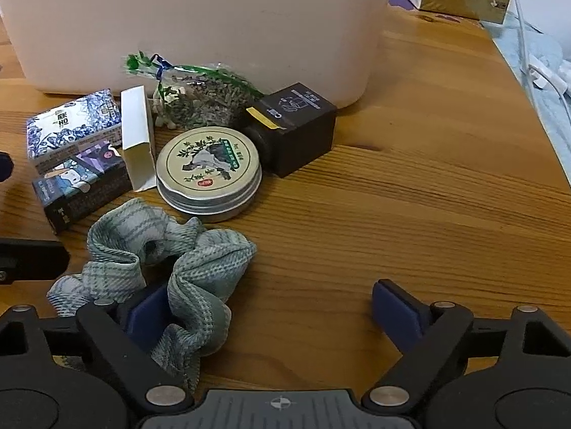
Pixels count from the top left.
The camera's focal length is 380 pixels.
The black box at 290,125 has a width of 4.8 cm.
The distance between the lens and the round tin is 18.4 cm.
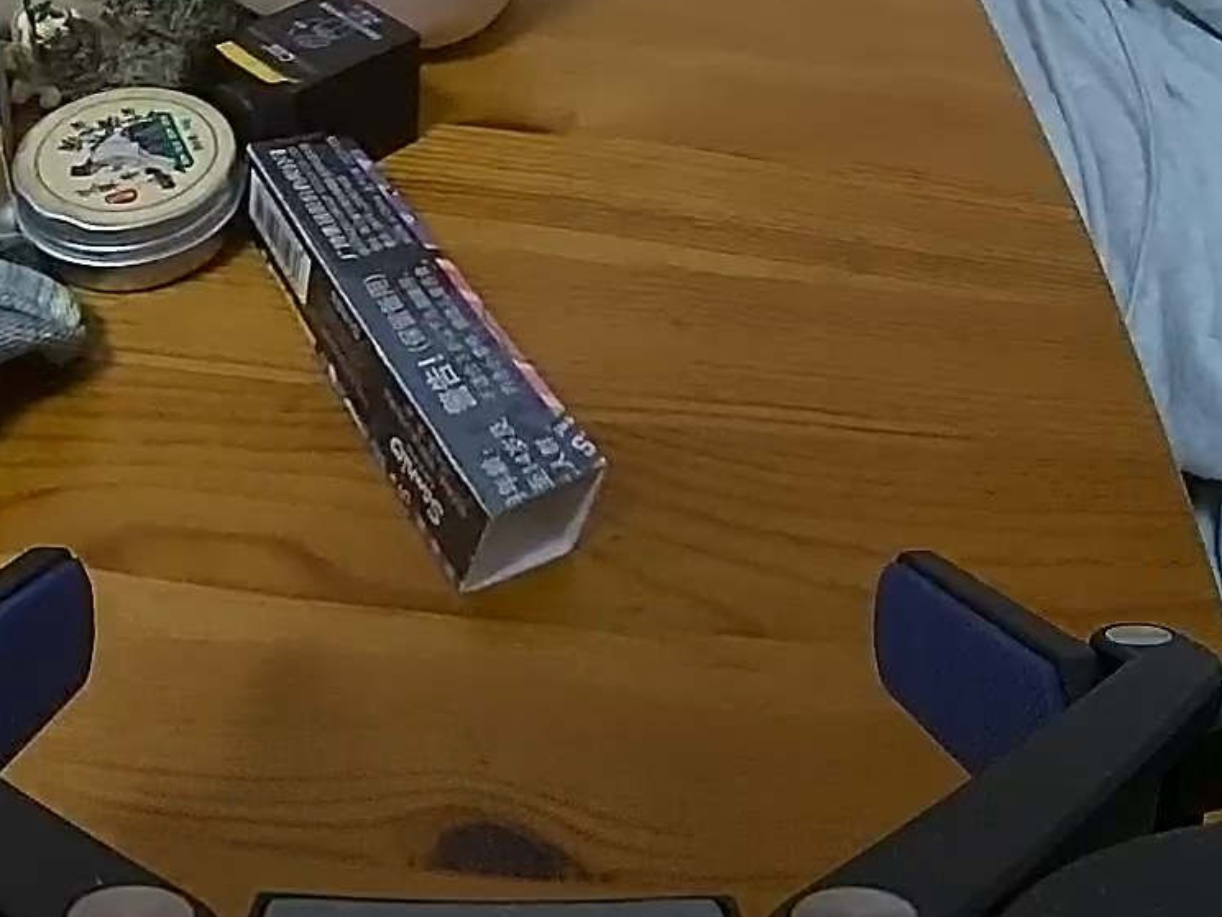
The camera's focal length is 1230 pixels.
The distance between the lens and the round tin is 26.4 cm.
